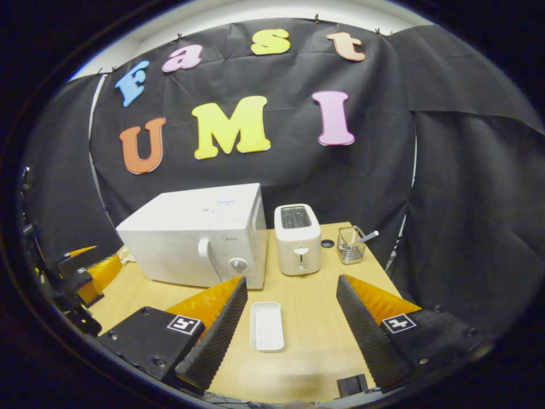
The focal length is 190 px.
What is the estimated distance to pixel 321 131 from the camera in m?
0.74

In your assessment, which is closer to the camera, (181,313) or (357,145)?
(181,313)

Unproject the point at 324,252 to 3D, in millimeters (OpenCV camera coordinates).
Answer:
(180, 191, 595)

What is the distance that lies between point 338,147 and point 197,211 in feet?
2.19

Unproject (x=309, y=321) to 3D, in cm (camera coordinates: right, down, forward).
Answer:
(8.2, 31.7, 34.1)

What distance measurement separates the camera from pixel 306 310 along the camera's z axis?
378 millimetres

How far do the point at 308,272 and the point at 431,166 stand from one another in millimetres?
759

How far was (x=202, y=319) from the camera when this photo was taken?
77 mm

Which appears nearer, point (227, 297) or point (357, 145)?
point (227, 297)

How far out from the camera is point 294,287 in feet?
1.52

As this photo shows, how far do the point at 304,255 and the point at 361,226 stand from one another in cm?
58.7

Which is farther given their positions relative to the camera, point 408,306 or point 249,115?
point 249,115

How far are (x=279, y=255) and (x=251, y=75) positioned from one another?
89.7 centimetres

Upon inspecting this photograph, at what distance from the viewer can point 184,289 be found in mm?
472

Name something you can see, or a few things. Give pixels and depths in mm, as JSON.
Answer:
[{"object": "boxy white microwave oven", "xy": [198, 238], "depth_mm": 379}, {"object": "shallow white rectangular tray", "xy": [267, 326], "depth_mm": 334}, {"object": "wooden table", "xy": [310, 318], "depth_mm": 350}]

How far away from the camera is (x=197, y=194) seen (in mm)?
595

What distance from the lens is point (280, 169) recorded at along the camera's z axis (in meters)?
0.82

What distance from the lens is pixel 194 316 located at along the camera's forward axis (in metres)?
0.08
